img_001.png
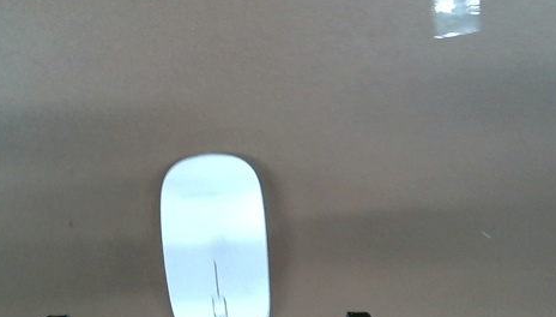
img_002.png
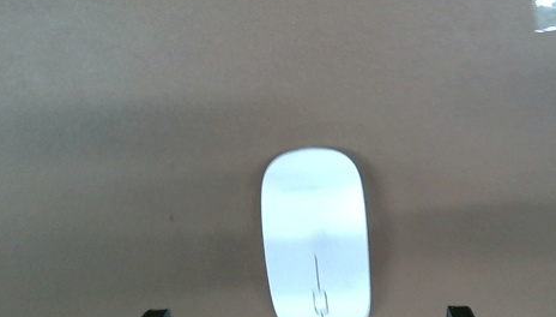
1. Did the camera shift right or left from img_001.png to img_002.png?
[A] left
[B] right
[A] left
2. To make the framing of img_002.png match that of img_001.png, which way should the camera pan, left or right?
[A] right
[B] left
[A] right
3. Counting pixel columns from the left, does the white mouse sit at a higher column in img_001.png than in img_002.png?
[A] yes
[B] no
[B] no
